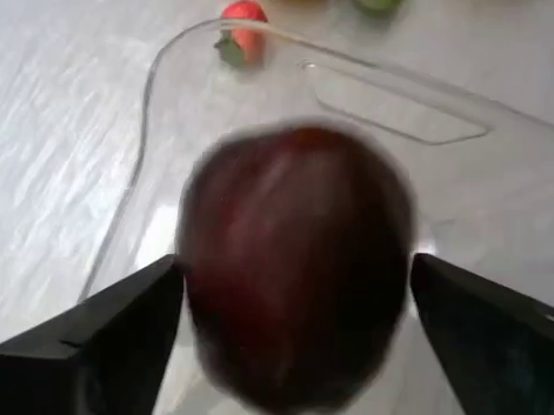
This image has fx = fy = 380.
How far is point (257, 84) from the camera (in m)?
0.240
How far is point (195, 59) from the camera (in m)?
0.240
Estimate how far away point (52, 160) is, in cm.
22.5
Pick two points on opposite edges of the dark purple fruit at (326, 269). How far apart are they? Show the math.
Physical span ≈ 5.7 cm
Endpoints: (187, 269), (407, 269)
Span in the image = 407 - 187 = 220 px
